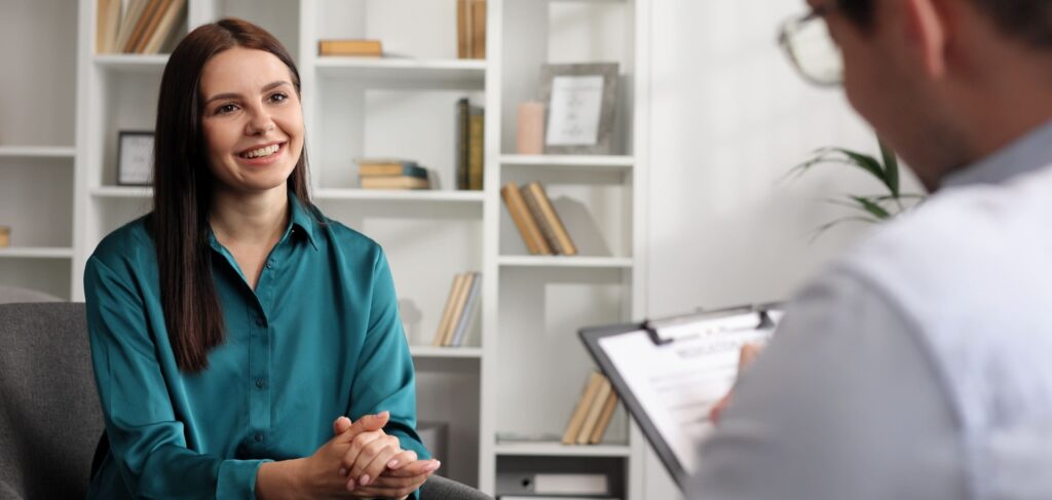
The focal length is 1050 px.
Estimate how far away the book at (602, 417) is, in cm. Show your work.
Edges: (614, 391), (588, 444)
Actual size ≈ 19.2 cm
Apparent size = √((614 − 588)² + (444 − 391)²) = 59 px
Depth = focal length × actual size ÷ apparent size = 1050 × 19.2 ÷ 59 = 341.7 cm
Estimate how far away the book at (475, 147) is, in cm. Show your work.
Edges: (477, 106), (475, 190)
Actual size ≈ 27.8 cm
Apparent size = √((477 − 475)² + (190 − 106)²) = 84 px
Depth = focal length × actual size ÷ apparent size = 1050 × 27.8 ÷ 84 = 347.5 cm
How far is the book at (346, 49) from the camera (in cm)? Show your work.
Edges: (317, 47), (383, 48)
Actual size ≈ 21.4 cm
Apparent size = √((383 − 317)² + (48 − 47)²) = 66 px
Depth = focal length × actual size ÷ apparent size = 1050 × 21.4 ÷ 66 = 340.5 cm
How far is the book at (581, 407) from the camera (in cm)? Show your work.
Edges: (600, 373), (564, 443)
Actual size ≈ 25.8 cm
Apparent size = √((600 − 564)² + (443 − 373)²) = 79 px
Depth = focal length × actual size ÷ apparent size = 1050 × 25.8 ÷ 79 = 342.9 cm
